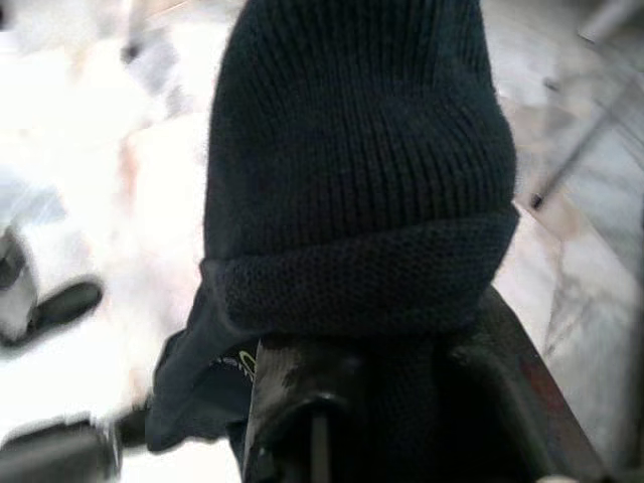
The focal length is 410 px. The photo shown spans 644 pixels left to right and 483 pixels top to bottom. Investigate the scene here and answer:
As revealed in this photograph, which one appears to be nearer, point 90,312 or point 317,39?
point 317,39

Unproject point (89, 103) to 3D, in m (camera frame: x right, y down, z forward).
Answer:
(-0.527, -0.297, 0.905)

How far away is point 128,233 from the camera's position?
0.831m

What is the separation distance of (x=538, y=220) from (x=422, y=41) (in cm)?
108.6

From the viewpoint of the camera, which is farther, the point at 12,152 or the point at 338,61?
the point at 12,152

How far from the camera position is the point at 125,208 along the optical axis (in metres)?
0.846

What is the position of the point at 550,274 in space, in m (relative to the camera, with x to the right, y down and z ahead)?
(0.544, 0.092, 0.972)

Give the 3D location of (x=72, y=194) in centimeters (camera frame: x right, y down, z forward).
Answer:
(-52.1, -8.5, 83.7)

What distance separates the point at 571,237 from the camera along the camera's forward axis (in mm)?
1011

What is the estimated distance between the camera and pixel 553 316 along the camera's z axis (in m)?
0.943

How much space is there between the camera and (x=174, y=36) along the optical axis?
0.987 meters

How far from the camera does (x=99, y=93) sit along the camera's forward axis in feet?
3.002

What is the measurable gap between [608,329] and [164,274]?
3.325 ft

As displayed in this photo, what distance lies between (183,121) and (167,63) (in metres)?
0.160

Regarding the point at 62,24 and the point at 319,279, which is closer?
the point at 319,279

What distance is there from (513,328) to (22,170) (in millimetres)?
1024

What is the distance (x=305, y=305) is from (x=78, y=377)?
2.762 feet

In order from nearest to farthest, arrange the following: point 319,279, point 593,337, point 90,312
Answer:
point 319,279 < point 90,312 < point 593,337

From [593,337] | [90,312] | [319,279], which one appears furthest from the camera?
[593,337]

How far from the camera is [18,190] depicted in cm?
82.2

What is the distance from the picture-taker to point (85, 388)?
0.726 m

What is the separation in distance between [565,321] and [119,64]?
120.0 centimetres

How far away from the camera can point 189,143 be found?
912mm
